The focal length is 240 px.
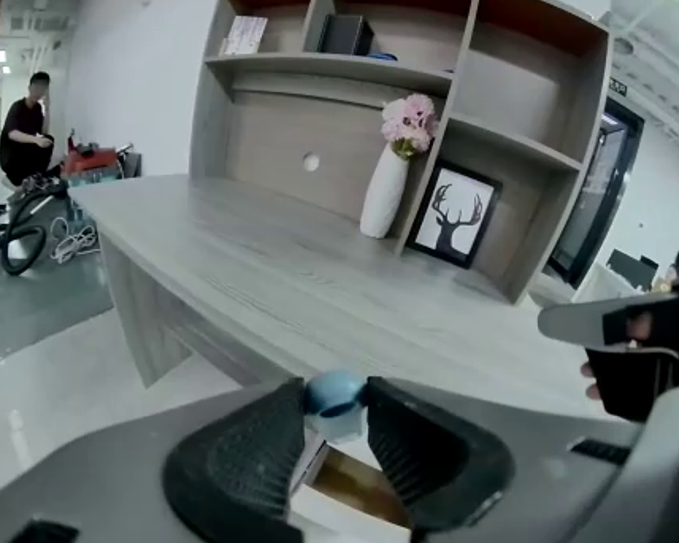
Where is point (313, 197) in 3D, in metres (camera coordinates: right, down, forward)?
(-0.071, -0.201, 0.628)

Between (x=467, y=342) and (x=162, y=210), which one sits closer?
(x=467, y=342)

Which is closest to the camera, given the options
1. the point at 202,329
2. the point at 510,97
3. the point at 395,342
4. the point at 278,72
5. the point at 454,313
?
the point at 395,342

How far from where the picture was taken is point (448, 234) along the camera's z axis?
49.8 centimetres

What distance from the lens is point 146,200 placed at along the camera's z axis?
38.4 cm

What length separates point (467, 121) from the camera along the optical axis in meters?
0.328

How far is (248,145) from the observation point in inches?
25.11

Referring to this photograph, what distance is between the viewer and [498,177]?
1.453ft

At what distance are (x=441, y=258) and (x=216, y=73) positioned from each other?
0.768m

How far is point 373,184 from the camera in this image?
0.478 m

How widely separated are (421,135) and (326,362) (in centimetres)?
40.6

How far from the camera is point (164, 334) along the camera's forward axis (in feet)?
2.329

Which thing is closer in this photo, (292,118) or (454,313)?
(454,313)

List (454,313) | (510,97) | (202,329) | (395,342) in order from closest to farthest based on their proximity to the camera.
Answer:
1. (395,342)
2. (454,313)
3. (510,97)
4. (202,329)

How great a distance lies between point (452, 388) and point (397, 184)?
0.386 m

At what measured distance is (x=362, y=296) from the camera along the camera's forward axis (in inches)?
11.84

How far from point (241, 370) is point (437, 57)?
923mm

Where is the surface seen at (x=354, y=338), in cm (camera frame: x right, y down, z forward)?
(1.5, 6.6, 23.1)

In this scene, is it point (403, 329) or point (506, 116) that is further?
point (506, 116)

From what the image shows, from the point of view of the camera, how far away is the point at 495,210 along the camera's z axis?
0.470 meters

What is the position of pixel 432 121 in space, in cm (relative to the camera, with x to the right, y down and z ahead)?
(18.0, -28.5, 39.6)

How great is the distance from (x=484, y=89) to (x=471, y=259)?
14.54 inches

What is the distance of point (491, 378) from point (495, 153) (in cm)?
45.0
